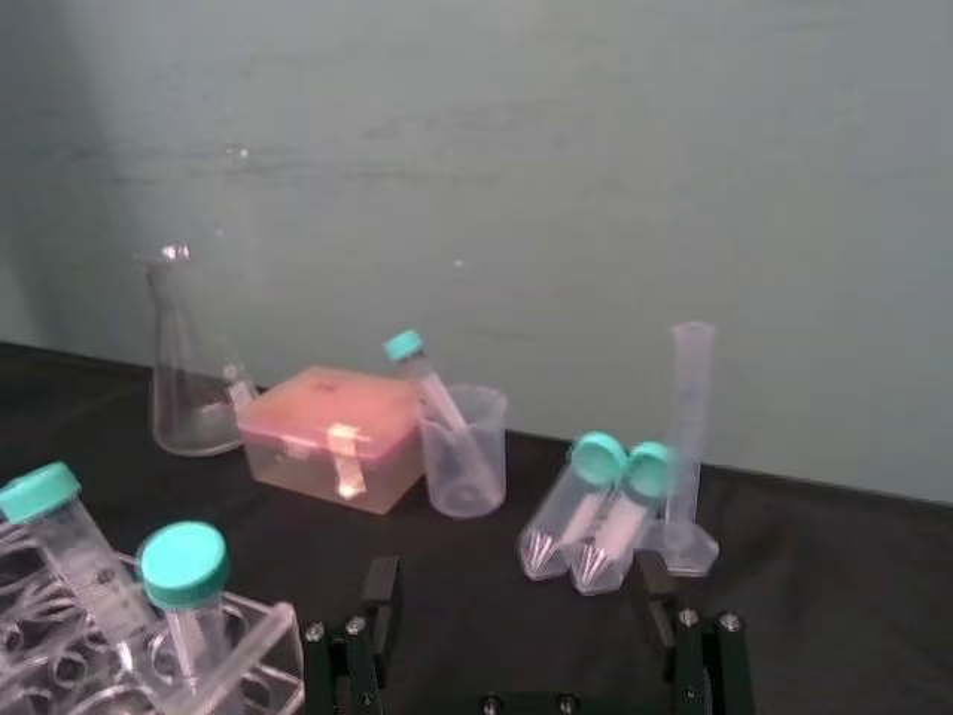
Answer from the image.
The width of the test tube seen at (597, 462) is 3.1 cm.
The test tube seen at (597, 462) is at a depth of 39.1 cm.
